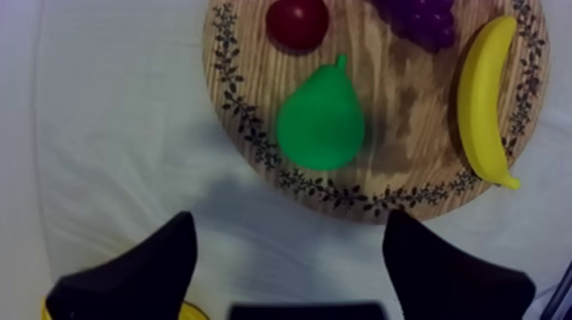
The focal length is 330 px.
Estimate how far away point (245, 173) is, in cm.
31.8
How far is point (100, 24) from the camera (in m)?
0.296
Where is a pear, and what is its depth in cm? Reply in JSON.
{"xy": [320, 126], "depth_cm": 23.8}
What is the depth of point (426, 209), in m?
0.290
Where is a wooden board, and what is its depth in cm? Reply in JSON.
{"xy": [408, 174], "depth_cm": 28.9}
